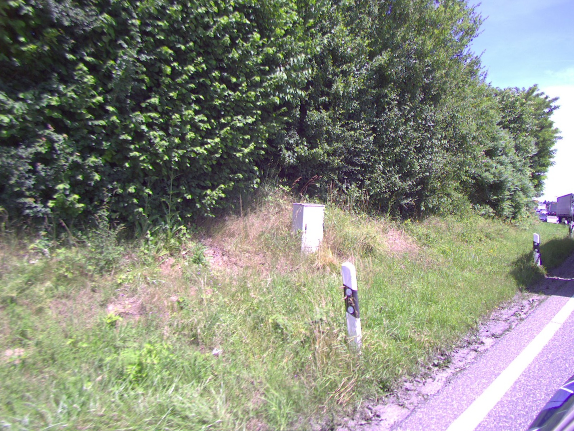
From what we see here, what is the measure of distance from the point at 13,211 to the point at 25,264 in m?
1.04

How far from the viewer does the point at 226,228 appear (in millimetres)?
6496

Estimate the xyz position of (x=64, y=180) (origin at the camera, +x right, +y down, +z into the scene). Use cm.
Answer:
(-279, -43, 444)

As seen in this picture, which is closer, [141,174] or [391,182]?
[141,174]

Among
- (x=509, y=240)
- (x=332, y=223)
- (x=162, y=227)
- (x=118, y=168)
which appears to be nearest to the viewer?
(x=118, y=168)

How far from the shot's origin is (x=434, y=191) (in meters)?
12.8

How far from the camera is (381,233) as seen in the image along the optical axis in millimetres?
8348

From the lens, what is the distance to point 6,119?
12.3 feet

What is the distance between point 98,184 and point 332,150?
5.68 metres

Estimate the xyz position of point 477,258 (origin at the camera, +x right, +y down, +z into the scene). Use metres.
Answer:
(5.52, 1.19, 10.37)

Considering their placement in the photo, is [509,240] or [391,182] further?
[509,240]

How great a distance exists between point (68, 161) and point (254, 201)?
415 cm

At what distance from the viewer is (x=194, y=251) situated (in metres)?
5.60

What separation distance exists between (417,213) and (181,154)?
8957mm

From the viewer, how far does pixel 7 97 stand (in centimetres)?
392

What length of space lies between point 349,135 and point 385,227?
2.60 metres

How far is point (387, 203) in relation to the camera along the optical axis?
11.5 metres

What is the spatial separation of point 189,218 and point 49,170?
223 centimetres

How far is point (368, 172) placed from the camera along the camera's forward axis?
10.5 meters

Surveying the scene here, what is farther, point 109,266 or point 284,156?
point 284,156

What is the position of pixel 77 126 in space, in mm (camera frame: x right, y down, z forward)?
(-2714, -1108, 4593)

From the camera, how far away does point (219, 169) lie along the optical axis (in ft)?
21.0

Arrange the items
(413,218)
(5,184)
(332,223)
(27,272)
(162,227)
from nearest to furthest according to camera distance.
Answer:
(27,272) < (5,184) < (162,227) < (332,223) < (413,218)
